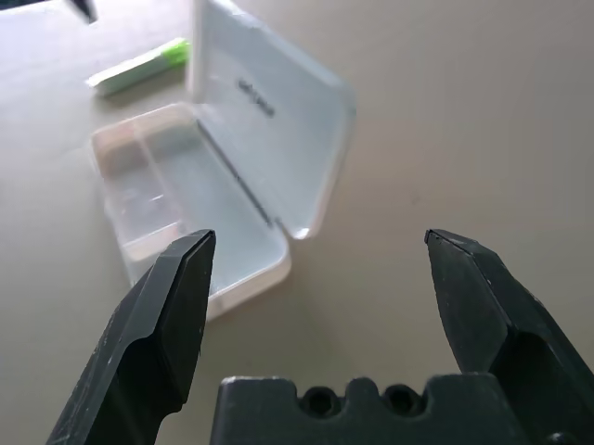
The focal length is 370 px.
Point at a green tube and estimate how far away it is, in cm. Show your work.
Position in the image: (140, 68)
Endpoints: (135, 58), (145, 80)
Apparent size = √((145 − 135)² + (80 − 58)²) = 24 px
Physical size ≈ 2.5 cm
Depth = focal length × physical size / apparent size = 370 × 2.5 / 24 = 38.5 cm
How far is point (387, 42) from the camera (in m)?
0.40
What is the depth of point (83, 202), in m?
0.27
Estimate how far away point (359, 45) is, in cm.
39.8
